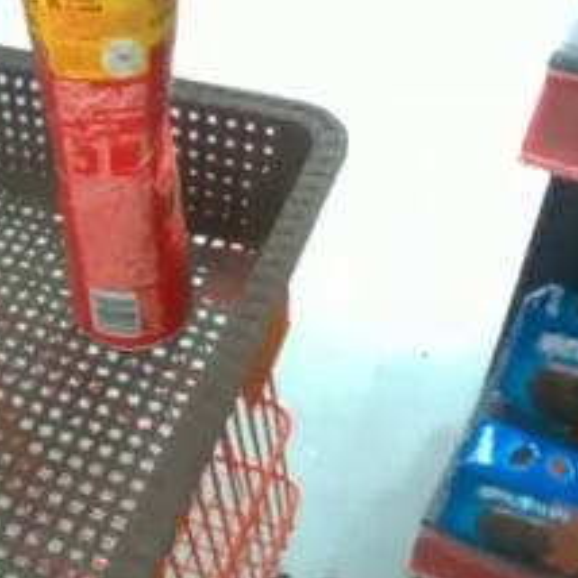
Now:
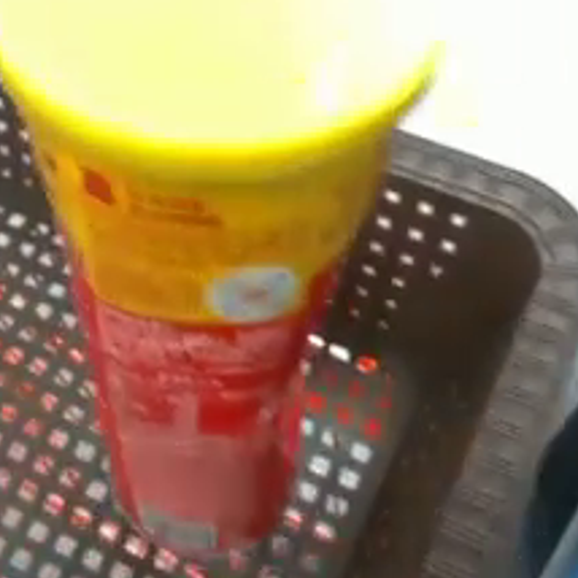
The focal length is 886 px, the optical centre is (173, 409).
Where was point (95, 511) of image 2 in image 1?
[66, 347]
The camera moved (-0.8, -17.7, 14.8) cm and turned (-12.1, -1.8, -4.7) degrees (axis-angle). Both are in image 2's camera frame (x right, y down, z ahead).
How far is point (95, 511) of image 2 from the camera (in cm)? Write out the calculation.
In image 1: (66, 347)
Lens distortion: small
With the camera's turn undone = (66, 347) rotated by (12.1, 1.8, 4.7) degrees = (104, 146)
Parallax in y = 146 - 511 = -365 px
Pixels from centre = 146 - 409 = -263 px
Depth = (focal length * move down - pixels from centre * move ahead) / parallax = (886 * (-17.7) - (-263) * 14.8) / (-365) = (-15682.2 - (-3892.4)) / (-365) = -11789.8 / (-365) = 32.3 cm
